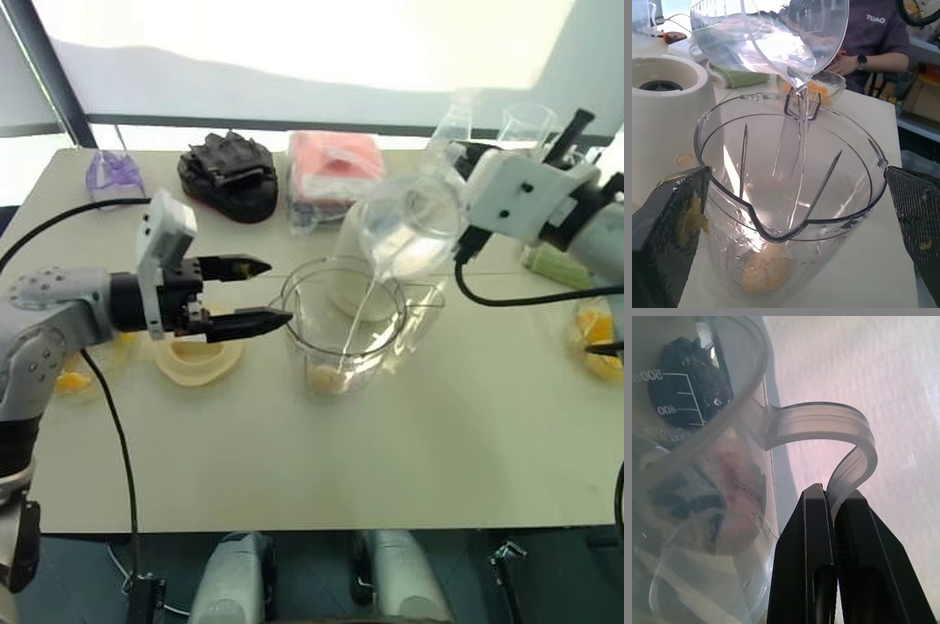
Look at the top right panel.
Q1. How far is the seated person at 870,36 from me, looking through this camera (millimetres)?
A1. Roughly 1072 mm from the viewpoint.

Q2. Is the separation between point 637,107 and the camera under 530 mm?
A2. yes

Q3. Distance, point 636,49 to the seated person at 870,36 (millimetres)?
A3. Straight line: 890 mm.

